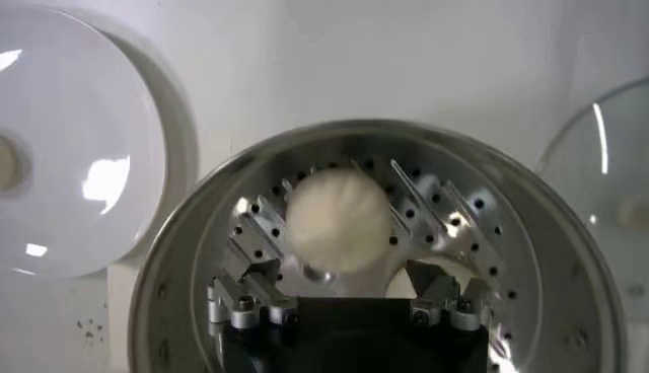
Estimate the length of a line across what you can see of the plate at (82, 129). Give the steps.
True size ≈ 29.8 cm
Opposite edges: (83, 22), (83, 274)
Size in pixels = 274 − 22 = 252 px
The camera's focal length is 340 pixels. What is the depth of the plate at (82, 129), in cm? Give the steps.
Distance from the camera = focal length × true size / size in pixels = 340 × 29.8 / 252 = 40.2 cm
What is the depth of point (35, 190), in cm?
42.5
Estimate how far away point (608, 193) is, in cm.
39.2
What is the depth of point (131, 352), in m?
0.21
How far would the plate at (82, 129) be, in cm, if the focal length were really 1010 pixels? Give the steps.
Distance from the camera = focal length × true size / size in pixels = 1010 × 29.8 / 252 = 119.4 cm
